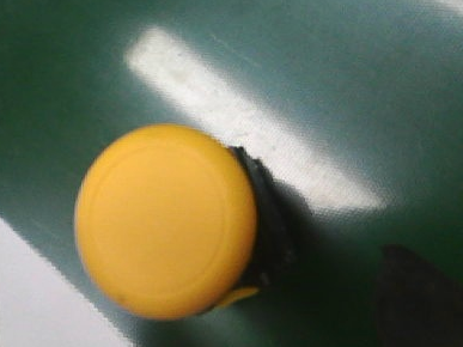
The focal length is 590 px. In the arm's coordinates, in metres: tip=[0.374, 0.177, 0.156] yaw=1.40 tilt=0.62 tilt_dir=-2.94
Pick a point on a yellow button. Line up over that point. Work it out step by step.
Yellow button: pixel (165, 214)
Where the gripper would land: (197, 296)
Offset right in the image ≈ -0.006 m
Offset up in the image ≈ 0.016 m
Image right, in the arm's axes = (cos(yaw), sin(yaw)) = (cos(1.40), sin(1.40)) = (0.170, 0.985)
Image up, in the arm's axes = (-sin(yaw), cos(yaw)) = (-0.985, 0.170)
Move = offset right × image right + offset up × image up = -0.006 × (0.170, 0.985) + 0.016 × (-0.985, 0.170) = (-0.017, -0.003) m
New position = tip + move = (0.374, 0.177) + (-0.017, -0.003) = (0.357, 0.174) m
Length of the move = √((-0.017)² + (-0.003)²) = 0.017 m
Lined up before the move (within 0.02 m)? 0.017 < 0.02, so yes
